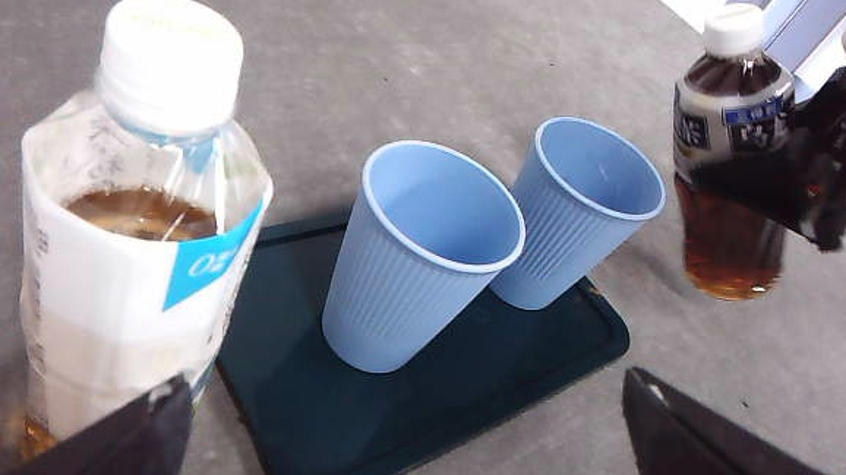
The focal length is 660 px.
- the jasmine bottle seen at <136, 224> lateral side: Left.
- TCP vertical move in camera frame for the jasmine bottle seen at <136, 224>: Up.
